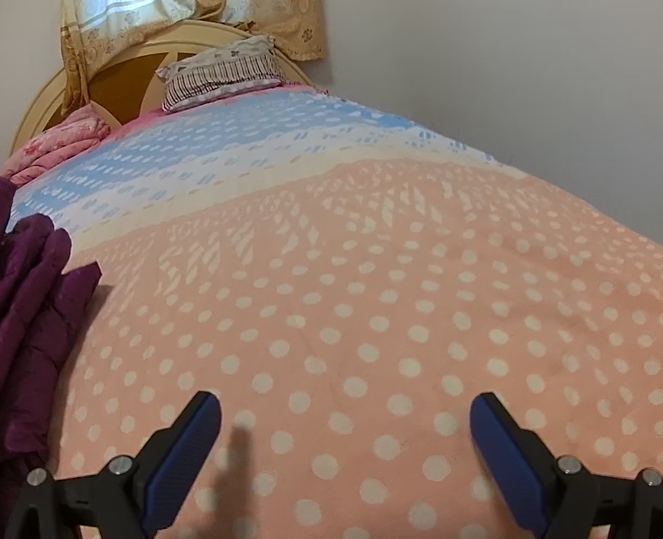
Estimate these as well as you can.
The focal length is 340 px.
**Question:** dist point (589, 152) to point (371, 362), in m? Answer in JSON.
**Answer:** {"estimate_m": 1.257}

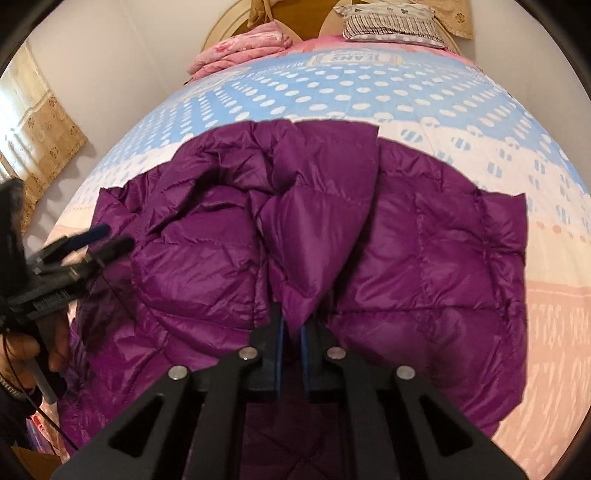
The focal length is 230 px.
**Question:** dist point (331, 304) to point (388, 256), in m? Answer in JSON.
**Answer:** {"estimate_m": 0.047}

